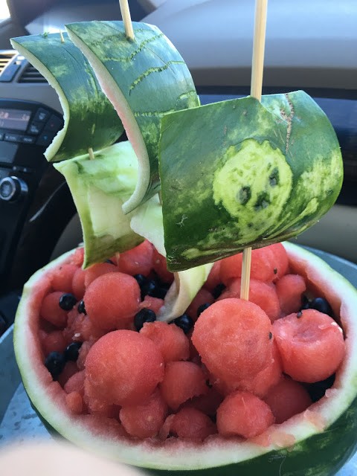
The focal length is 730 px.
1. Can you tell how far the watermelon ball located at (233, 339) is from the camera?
27.8 centimetres
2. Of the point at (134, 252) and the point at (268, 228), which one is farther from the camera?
the point at (134, 252)
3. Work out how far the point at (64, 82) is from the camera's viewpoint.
30.3 centimetres
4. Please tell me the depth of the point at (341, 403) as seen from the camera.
28.7 centimetres
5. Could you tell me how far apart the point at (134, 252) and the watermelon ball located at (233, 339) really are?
10.2 centimetres
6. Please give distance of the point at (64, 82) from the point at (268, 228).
10.6 centimetres
